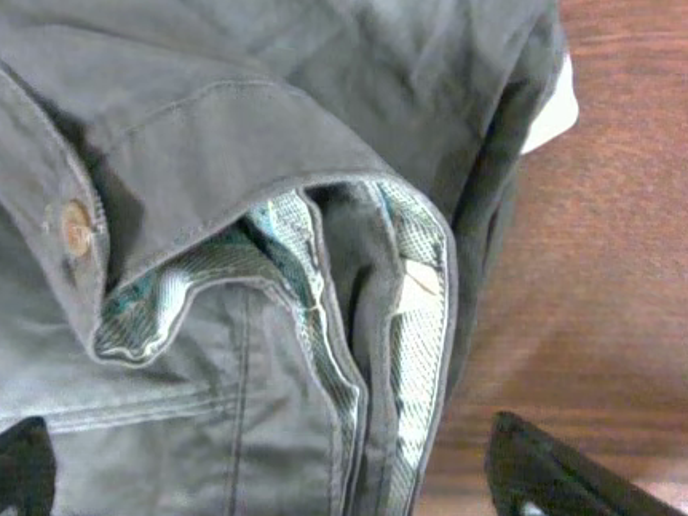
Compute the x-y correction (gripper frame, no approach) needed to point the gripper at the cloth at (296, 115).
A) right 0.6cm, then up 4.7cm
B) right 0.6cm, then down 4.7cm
A)

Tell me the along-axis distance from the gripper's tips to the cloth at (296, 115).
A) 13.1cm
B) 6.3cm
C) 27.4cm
B)

